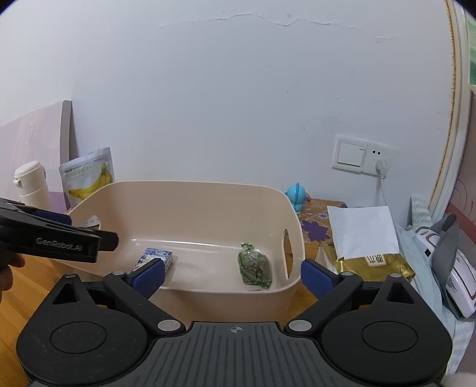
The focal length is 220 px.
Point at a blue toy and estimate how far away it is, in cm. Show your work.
Position in the image: (297, 195)
Edges: (291, 185), (303, 206)
Size in pixels = √((303 - 291)² + (206 - 185)²) = 24 px
Actual size ≈ 5.3 cm
Depth = focal length × actual size / size in pixels = 220 × 5.3 / 24 = 48.6 cm
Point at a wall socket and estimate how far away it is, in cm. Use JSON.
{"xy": [377, 157], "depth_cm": 49.0}
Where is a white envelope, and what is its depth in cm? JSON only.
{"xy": [363, 232], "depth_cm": 28.9}
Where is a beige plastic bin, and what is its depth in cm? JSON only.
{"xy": [190, 190], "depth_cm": 34.1}
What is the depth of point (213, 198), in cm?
34.4
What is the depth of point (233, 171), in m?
0.57
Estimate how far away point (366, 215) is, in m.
0.30
